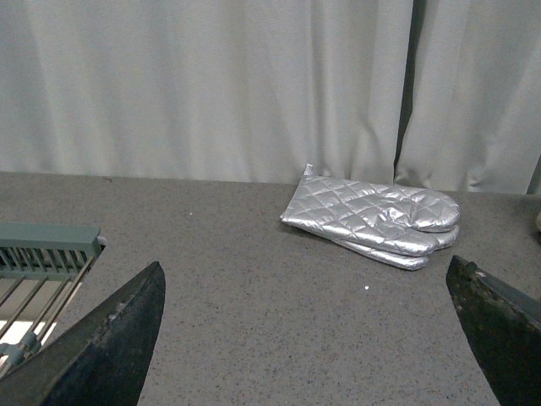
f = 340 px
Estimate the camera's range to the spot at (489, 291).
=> 81mm
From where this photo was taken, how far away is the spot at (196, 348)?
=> 361mm
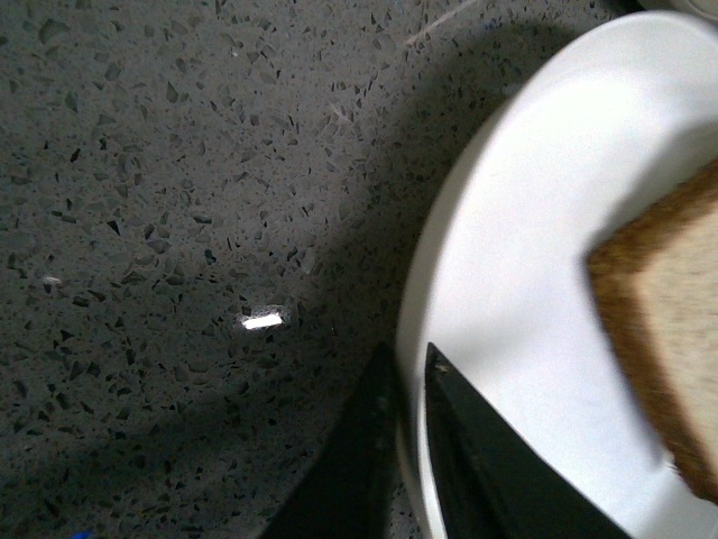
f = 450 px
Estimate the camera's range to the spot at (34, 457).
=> 76mm
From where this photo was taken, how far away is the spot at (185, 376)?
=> 89mm
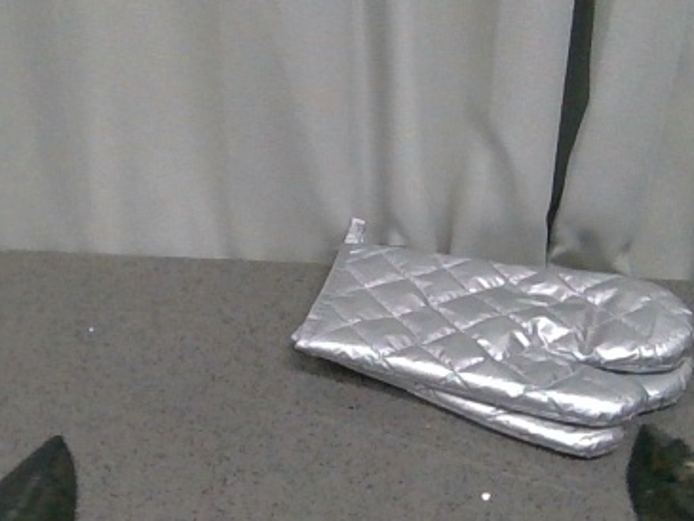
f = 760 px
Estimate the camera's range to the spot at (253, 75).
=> 583mm
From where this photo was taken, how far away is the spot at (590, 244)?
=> 658mm
